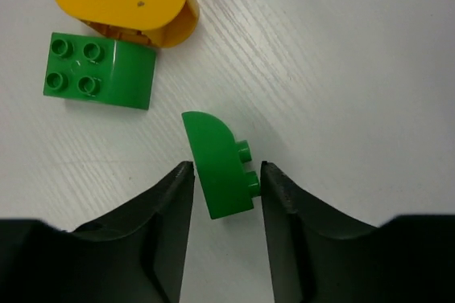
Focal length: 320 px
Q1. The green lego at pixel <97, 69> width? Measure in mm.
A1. Something like 30 mm.

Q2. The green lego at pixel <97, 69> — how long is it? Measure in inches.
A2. It measures roughly 1.9 in.

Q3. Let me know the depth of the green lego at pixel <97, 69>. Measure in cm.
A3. Looks like 14.9 cm.

